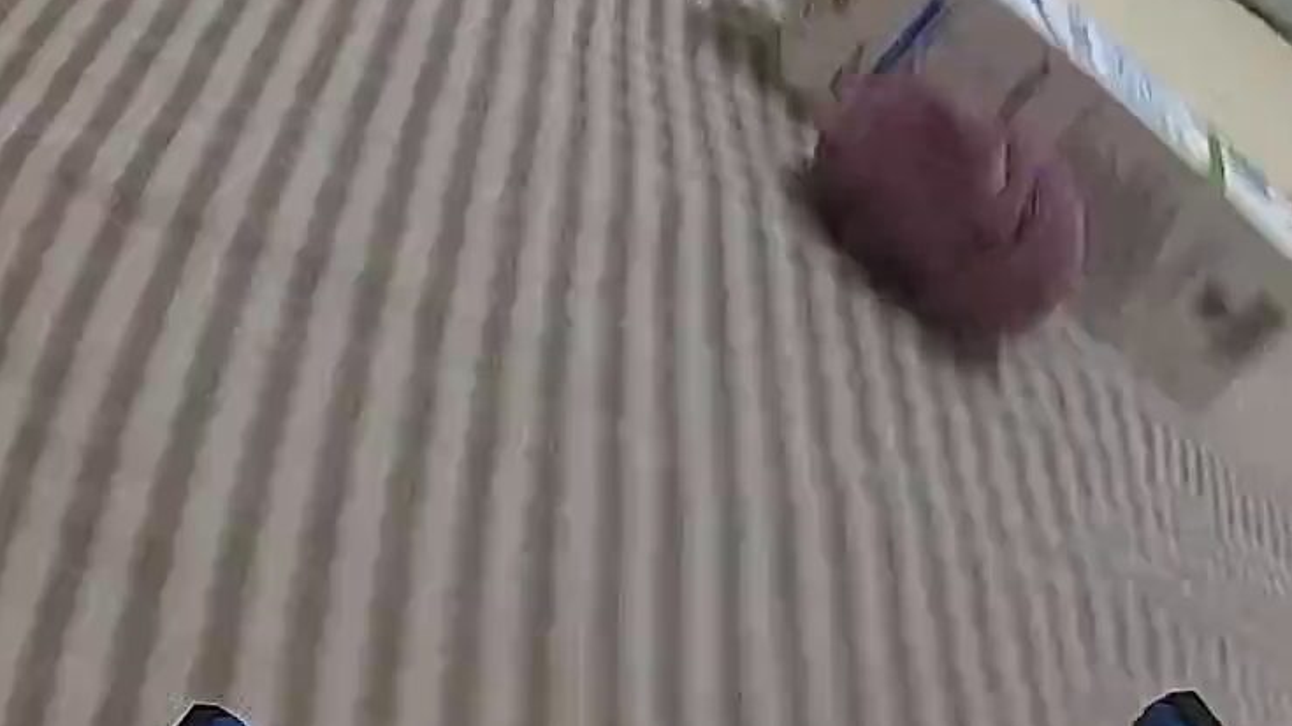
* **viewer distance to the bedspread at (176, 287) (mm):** 176
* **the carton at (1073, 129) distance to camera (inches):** 12.2
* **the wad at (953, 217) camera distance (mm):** 266
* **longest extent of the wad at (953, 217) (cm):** 8.3
